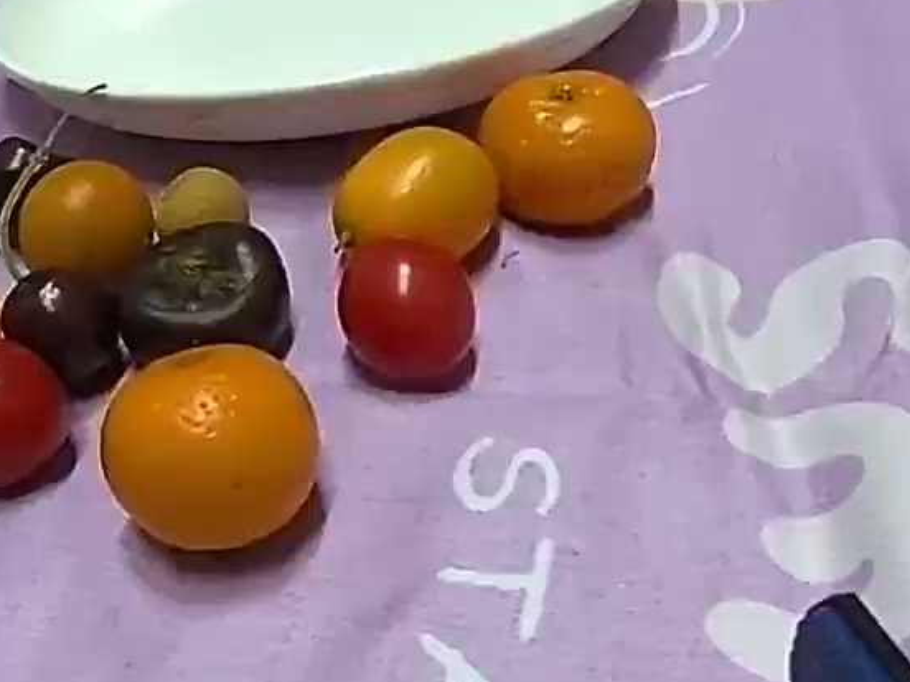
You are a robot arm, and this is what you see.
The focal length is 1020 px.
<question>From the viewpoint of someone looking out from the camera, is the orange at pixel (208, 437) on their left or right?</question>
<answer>Left.</answer>
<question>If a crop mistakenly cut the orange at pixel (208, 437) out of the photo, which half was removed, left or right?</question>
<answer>Left.</answer>
